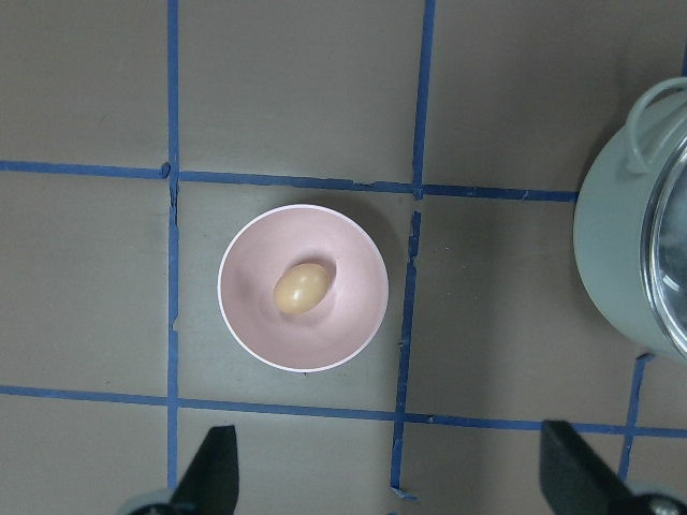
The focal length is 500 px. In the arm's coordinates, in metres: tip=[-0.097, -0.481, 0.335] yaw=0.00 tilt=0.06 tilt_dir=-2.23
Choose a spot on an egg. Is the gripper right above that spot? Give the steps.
Egg: pixel (302, 287)
Spot straight below the gripper: (370, 270)
Error right in the image ≈ -0.064 m
Error up in the image ≈ -0.015 m
Image right, in the arm's axes = (cos(yaw), sin(yaw)) = (cos(0.00), sin(0.00)) = (1.000, 0.000)
Image up, in the arm's axes = (-sin(yaw), cos(yaw)) = (0.000, 1.000)
Move = error right × image right + error up × image up = -0.064 × (1.000, 0.000) + (-0.015) × (0.000, 1.000) = (-0.064, -0.015) m
Target = tip + move = (-0.097, -0.481) + (-0.064, -0.015) = (-0.161, -0.496) m
Length of the move = √((-0.064)² + (-0.015)²) = 0.066 m
Lined up (within 0.02 m)? 0.066 ≥ 0.02, so no
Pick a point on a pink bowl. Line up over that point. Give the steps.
Pink bowl: pixel (316, 340)
Spot straight below the gripper: (370, 270)
Error right in the image ≈ -0.053 m
Error up in the image ≈ -0.071 m
Image right, in the arm's axes = (cos(yaw), sin(yaw)) = (cos(0.00), sin(0.00)) = (1.000, 0.000)
Image up, in the arm's axes = (-sin(yaw), cos(yaw)) = (0.000, 1.000)
Move = error right × image right + error up × image up = -0.053 × (1.000, 0.000) + (-0.071) × (0.000, 1.000) = (-0.053, -0.071) m
Target = tip + move = (-0.097, -0.481) + (-0.053, -0.071) = (-0.150, -0.552) m
Length of the move = √((-0.053)² + (-0.071)²) = 0.089 m
Lined up before moving (within 0.02 m)? 0.089 ≥ 0.02, so no
